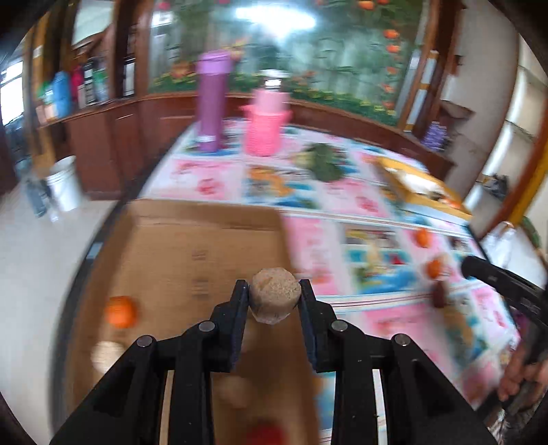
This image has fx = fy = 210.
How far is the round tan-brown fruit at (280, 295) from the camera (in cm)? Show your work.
Real size ≈ 2.7 cm
Opposite edges: (250, 296), (300, 295)
Size in pixels = √((300 − 250)² + (296 − 295)²) = 50 px
Distance = focal length × real size ÷ size in pixels = 210 × 2.7 ÷ 50 = 11.3 cm
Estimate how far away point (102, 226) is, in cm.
24.4
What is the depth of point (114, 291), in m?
0.18
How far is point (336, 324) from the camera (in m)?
0.07
